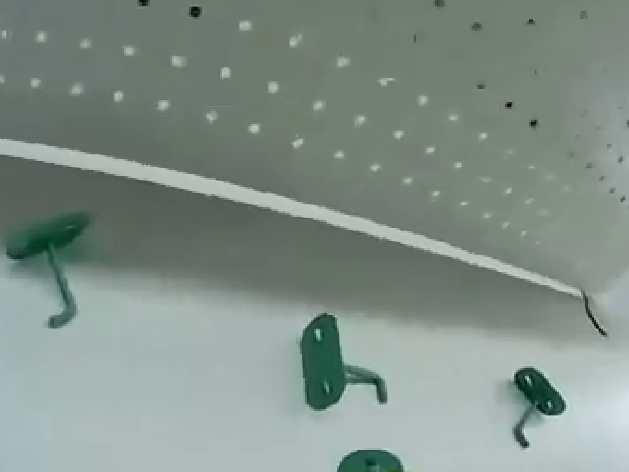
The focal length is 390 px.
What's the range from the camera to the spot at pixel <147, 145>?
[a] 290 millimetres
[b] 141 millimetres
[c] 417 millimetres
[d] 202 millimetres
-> d
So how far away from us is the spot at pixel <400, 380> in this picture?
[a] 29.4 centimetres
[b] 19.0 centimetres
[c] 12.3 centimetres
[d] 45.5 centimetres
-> b
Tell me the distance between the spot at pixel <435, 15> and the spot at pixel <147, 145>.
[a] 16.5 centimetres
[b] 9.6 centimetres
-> a
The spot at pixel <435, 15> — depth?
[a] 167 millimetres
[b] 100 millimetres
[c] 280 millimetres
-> a
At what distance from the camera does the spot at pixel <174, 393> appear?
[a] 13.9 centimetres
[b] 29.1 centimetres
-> a
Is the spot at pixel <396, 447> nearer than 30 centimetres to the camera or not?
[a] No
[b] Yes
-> b
